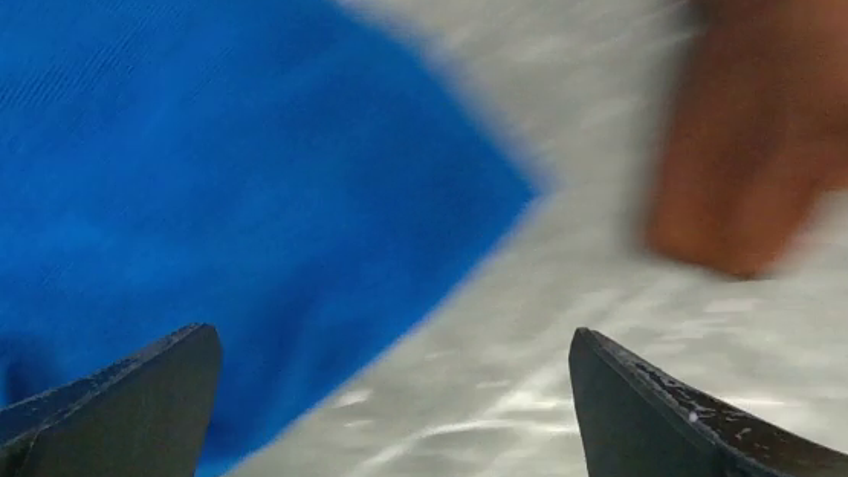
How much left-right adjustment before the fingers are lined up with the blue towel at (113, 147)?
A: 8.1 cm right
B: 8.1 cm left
B
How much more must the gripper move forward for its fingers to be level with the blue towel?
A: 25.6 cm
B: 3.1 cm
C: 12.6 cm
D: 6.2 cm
D
